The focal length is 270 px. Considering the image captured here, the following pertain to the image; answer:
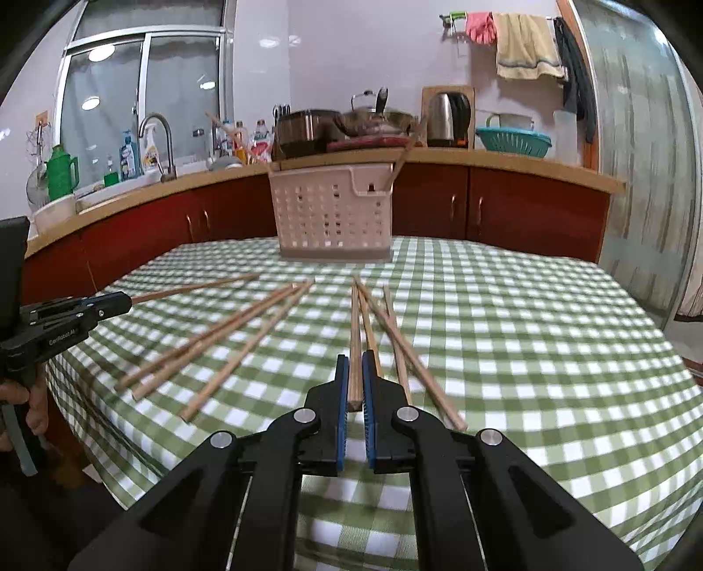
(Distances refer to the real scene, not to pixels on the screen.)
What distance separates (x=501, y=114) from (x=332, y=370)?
1.020 m

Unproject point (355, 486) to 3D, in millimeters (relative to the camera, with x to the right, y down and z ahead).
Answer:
(1, 102, 118)

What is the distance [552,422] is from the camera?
13.1 cm

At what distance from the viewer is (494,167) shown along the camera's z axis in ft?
1.687

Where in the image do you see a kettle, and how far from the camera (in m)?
(446, 117), 0.694 m

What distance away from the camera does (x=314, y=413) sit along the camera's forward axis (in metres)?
0.080

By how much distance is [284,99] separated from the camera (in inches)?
54.82

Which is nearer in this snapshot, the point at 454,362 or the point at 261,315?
the point at 454,362

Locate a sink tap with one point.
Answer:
[171, 150]

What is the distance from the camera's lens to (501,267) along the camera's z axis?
36.6 centimetres

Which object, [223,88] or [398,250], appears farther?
[223,88]

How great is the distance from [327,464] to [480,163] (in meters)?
0.664

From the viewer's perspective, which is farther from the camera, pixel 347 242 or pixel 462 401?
pixel 347 242

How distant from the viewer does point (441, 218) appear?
26.49 inches

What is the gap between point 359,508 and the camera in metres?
0.106

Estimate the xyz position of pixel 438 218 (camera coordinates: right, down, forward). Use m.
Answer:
(0.227, -0.210, 0.678)

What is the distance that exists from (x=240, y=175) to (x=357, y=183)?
63.6cm

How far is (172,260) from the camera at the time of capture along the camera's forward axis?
515 mm

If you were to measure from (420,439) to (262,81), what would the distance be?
190.3 centimetres
